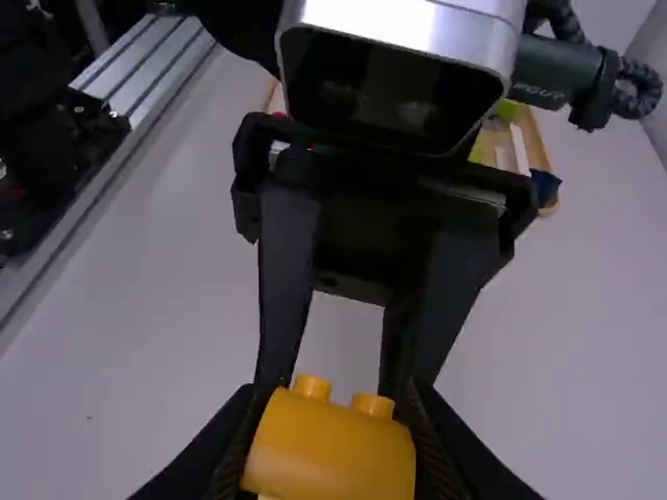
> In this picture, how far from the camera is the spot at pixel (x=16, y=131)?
~13.0in
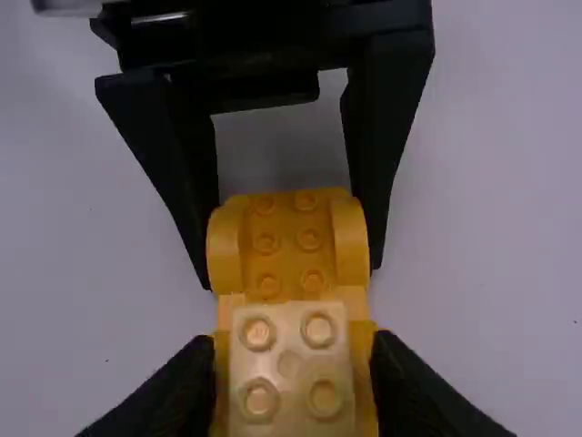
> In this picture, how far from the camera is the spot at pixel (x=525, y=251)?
~5.7in
